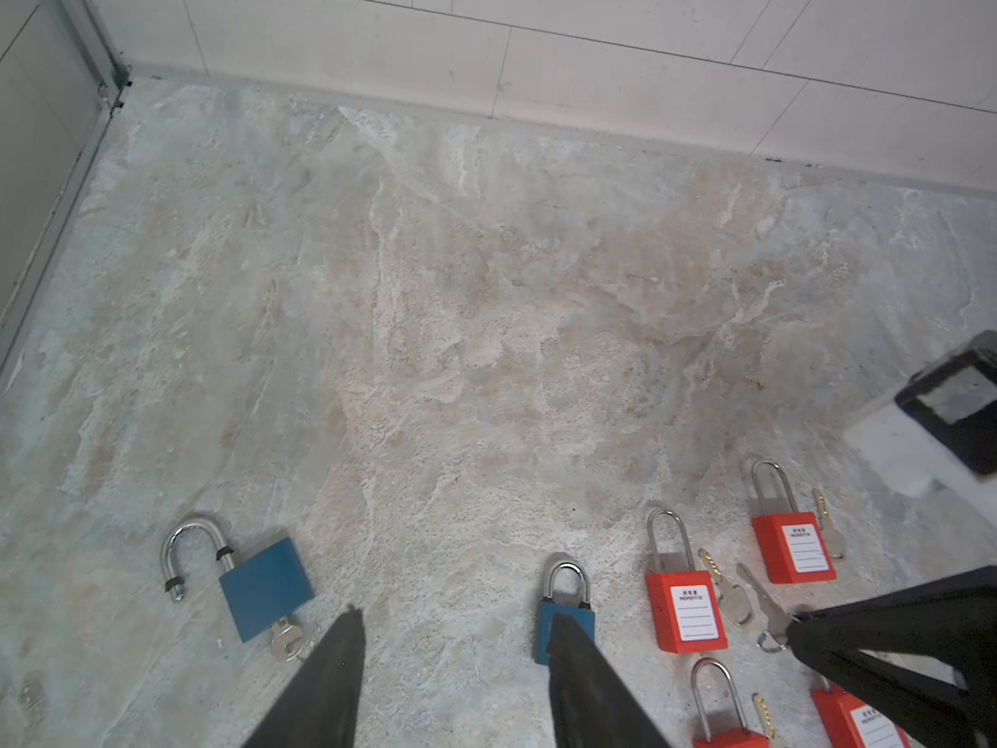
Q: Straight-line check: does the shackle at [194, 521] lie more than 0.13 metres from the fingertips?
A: yep
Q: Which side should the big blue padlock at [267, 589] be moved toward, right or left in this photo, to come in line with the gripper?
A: right
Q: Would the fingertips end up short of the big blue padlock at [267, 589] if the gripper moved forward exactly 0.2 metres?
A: nope
